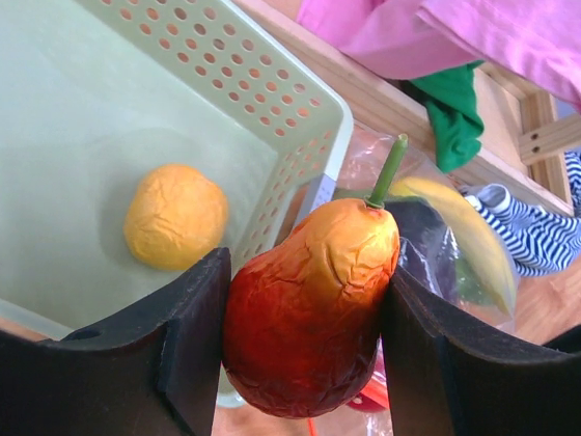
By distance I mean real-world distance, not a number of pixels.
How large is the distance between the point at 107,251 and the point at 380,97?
26.3cm

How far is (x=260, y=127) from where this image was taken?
0.33 m

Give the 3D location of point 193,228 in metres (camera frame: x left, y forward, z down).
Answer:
(0.054, 0.228, 0.006)

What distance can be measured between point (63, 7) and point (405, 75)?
25.9cm

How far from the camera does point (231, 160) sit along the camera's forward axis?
1.039ft

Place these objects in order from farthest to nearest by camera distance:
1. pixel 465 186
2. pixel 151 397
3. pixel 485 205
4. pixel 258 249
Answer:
1. pixel 465 186
2. pixel 485 205
3. pixel 258 249
4. pixel 151 397

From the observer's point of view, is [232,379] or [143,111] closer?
[232,379]

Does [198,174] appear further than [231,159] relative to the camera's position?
No

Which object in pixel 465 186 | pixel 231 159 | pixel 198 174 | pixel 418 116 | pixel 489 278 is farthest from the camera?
pixel 465 186

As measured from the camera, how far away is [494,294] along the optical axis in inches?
13.53

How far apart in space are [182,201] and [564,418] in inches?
8.13

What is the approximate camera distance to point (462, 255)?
333 mm

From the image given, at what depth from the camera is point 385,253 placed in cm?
11.1

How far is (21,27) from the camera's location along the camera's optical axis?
0.847 feet

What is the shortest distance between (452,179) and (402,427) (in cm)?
41.8

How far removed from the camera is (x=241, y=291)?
120 mm

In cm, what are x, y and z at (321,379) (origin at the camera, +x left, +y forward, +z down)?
(-0.9, 11.2, 4.5)

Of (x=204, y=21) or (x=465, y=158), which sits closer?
(x=204, y=21)

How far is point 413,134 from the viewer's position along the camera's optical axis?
0.41 metres

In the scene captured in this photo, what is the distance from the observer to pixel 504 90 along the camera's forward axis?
2.042 ft

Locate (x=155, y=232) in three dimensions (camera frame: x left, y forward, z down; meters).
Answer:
(0.074, 0.225, 0.008)

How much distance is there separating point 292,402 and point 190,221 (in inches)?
5.34

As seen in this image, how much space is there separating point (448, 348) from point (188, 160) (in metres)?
0.26
